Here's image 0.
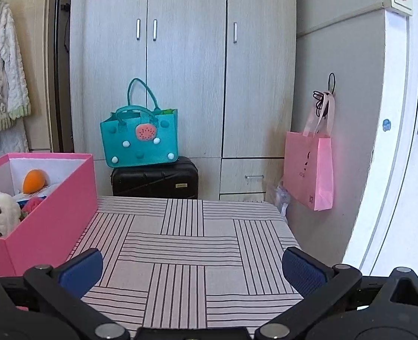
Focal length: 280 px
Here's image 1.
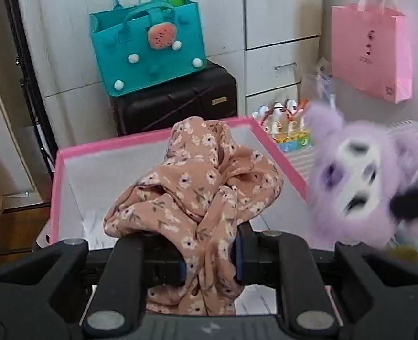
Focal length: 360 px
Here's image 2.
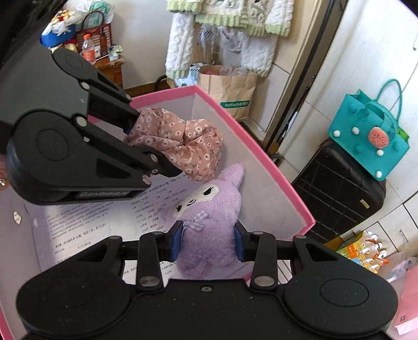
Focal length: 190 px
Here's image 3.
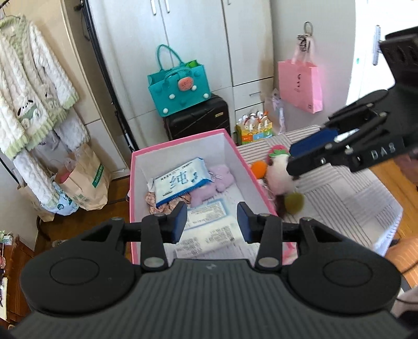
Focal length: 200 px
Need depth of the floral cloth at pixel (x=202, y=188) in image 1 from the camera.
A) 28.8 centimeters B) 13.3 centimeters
B)
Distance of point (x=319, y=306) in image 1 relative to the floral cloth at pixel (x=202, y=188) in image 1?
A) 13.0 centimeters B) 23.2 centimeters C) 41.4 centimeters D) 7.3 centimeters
D)
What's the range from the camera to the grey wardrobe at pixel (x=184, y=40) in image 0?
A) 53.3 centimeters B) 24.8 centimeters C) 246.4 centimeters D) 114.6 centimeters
D)
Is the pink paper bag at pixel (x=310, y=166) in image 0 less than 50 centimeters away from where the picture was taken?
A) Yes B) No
B)
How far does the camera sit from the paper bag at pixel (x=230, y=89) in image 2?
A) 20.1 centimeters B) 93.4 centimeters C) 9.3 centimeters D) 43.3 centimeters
B)
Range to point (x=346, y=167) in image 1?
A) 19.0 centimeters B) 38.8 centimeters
A)
